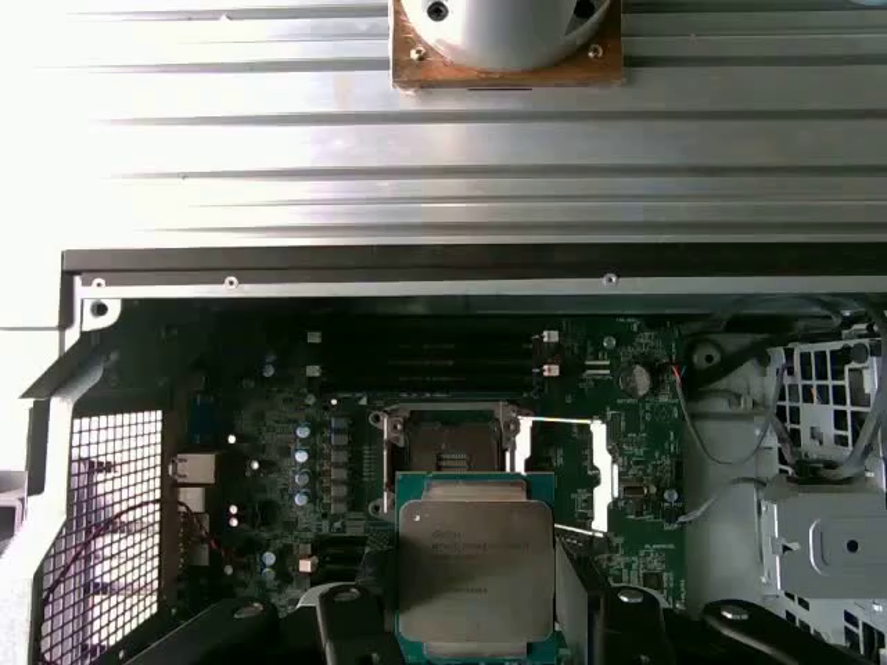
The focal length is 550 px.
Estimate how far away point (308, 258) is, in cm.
20.0
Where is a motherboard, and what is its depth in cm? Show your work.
Location: (319, 409)
Endpoints: (219, 466), (680, 461)
Apparent size = sqrt((680 - 219)**2 + (466 - 461)**2) = 461 px
Physical size ~ 28.4 cm
Distance = focal length * physical size / apparent size = 550 * 28.4 / 461 = 33.9 cm
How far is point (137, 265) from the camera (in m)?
0.201
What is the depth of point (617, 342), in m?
0.345
